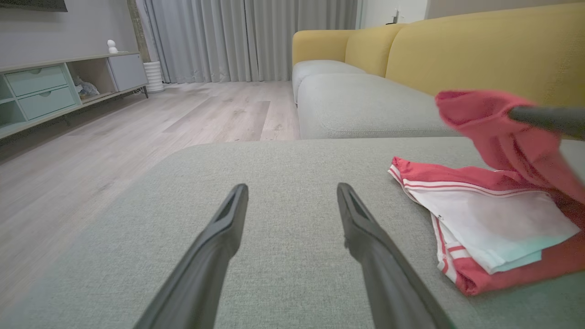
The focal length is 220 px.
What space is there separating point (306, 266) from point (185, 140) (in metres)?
1.447

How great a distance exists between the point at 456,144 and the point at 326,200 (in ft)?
1.045

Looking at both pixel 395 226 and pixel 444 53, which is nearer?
pixel 395 226

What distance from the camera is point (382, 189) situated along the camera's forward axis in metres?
0.296

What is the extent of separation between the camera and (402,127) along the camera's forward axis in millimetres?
630

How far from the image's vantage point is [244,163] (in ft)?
1.248

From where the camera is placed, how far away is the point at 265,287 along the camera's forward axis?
19.2 cm

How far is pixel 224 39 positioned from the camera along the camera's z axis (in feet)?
10.340

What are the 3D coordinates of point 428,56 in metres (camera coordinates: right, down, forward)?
(0.653, -0.567, 1.046)

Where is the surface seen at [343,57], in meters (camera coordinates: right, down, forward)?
(0.575, -1.330, 2.512)

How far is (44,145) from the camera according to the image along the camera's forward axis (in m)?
1.419

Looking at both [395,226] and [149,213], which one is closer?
[395,226]

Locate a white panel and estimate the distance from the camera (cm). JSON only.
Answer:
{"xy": [498, 221], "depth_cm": 21.0}

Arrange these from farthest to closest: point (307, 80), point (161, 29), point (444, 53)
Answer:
point (161, 29)
point (307, 80)
point (444, 53)

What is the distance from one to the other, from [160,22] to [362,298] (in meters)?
4.076

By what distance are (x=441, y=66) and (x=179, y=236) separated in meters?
1.177

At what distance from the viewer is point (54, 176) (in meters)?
1.076

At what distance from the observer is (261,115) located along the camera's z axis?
1.900m
